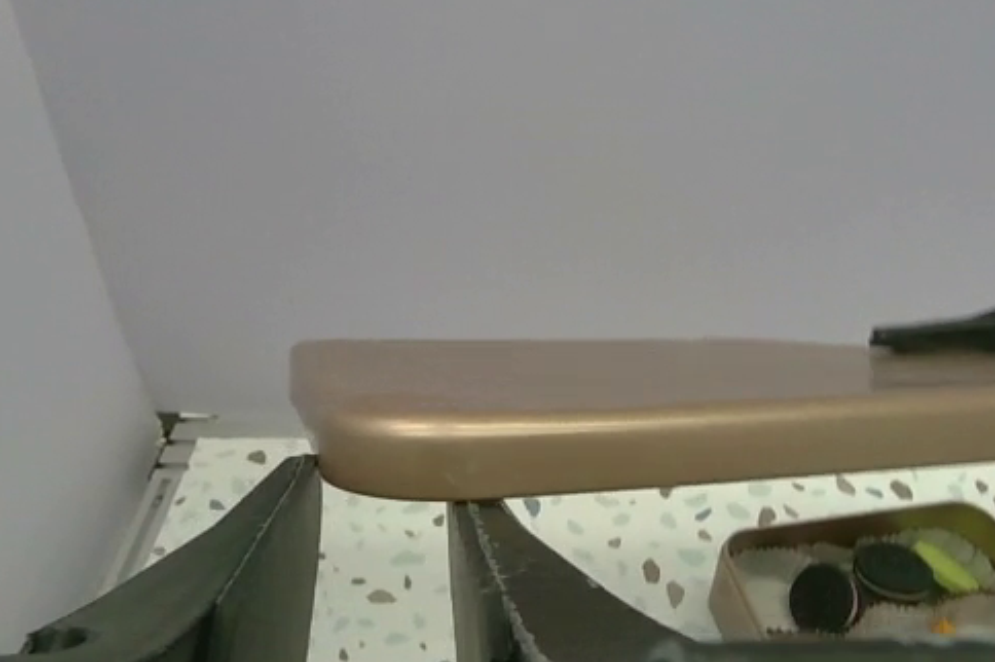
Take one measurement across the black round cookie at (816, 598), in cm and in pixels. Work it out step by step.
True size ≈ 4.1 cm
Endpoints: (790, 598), (858, 598)
Size in pixels = 858 - 790 = 68 px
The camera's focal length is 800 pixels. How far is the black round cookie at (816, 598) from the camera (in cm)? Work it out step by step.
Distance from the camera = focal length × true size / size in pixels = 800 × 4.1 / 68 = 48.2 cm
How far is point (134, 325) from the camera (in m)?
0.686
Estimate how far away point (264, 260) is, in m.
0.631
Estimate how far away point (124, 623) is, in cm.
7.5
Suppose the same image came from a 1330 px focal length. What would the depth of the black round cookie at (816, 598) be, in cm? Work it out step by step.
Distance from the camera = focal length × true size / size in pixels = 1330 × 4.1 / 68 = 80.2 cm
